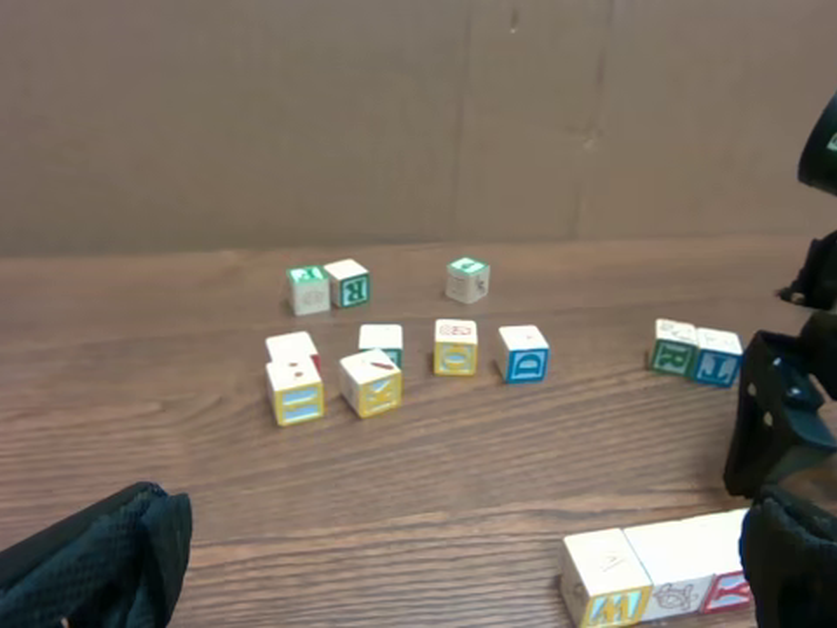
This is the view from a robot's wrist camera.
Prompt: distance from fingertips to the numbered cube at (x=604, y=581), in cm? Return JSON.
Response: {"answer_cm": 18.5}

